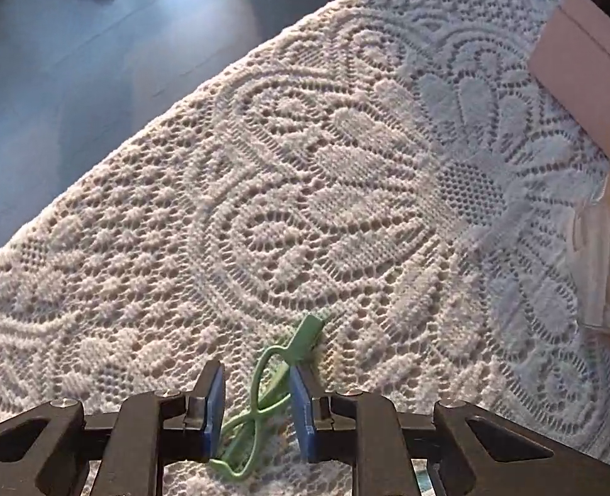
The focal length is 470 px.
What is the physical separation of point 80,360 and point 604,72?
0.976ft

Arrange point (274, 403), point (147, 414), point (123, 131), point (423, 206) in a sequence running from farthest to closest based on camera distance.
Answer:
point (123, 131) > point (423, 206) > point (274, 403) > point (147, 414)

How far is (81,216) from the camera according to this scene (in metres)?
0.210

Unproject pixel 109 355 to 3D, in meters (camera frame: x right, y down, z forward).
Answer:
(-0.083, 0.046, 0.184)

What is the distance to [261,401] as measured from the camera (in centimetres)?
17.9

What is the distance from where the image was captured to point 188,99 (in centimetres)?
24.0

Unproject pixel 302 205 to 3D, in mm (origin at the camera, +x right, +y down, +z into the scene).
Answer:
(-1, -20, 218)

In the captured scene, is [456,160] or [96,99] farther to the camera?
[96,99]

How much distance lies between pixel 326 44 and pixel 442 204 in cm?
11.8

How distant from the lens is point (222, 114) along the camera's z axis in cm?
23.6

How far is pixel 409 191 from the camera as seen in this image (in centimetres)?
22.2

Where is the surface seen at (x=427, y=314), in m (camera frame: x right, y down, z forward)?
(0.053, 0.028, 0.198)

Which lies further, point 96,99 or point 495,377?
point 96,99

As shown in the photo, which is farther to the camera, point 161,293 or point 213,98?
point 213,98

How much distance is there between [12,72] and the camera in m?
0.992

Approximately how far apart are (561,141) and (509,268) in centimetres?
9.2

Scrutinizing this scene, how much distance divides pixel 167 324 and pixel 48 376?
0.060 m

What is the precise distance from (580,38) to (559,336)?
157mm

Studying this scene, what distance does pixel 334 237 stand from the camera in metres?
0.211

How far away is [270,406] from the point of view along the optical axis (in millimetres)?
176

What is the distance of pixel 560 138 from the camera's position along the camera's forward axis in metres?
0.237

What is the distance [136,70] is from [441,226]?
983 millimetres

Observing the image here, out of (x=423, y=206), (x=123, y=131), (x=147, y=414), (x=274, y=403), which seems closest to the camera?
(x=147, y=414)
